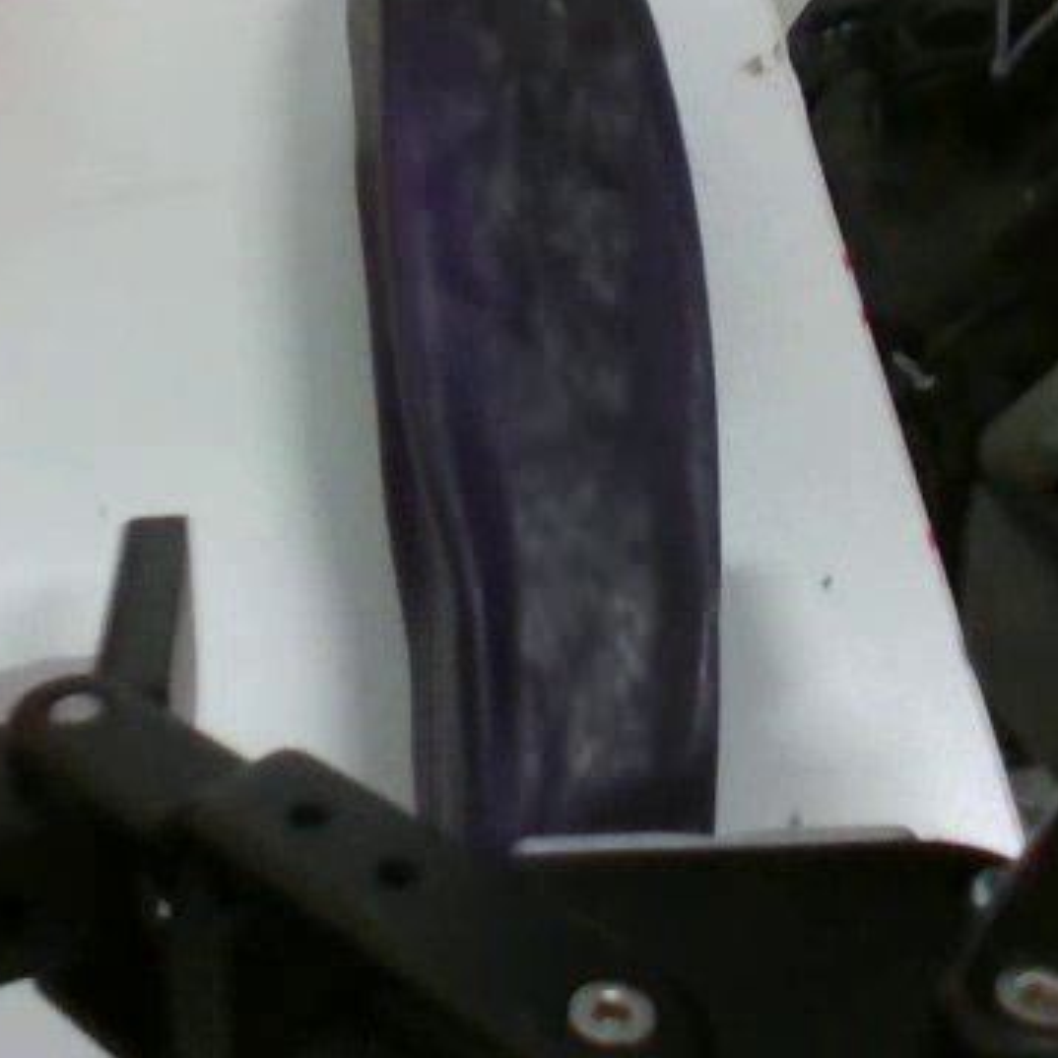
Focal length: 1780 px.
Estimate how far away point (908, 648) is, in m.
0.253
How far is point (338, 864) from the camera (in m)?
0.109
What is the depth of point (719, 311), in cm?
26.7
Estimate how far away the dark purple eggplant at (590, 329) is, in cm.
23.3
